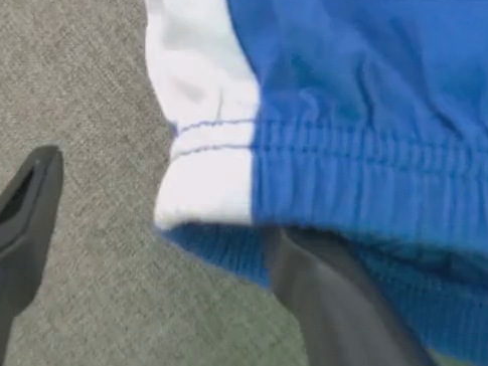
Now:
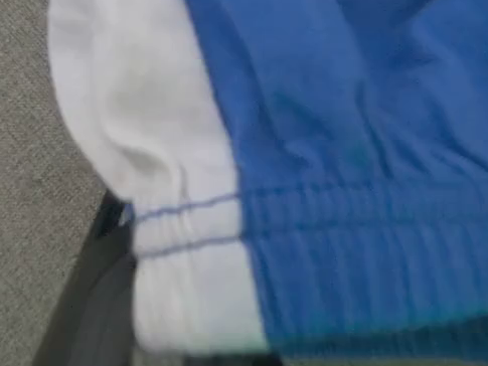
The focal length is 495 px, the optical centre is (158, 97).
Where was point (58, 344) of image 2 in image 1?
on the gripper
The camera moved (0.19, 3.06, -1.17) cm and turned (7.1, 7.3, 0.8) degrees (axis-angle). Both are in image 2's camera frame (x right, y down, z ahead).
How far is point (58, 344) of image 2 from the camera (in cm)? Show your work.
In image 1: it moves with the camera, so can't triangulate
Depth by eye ~ 6.1 cm
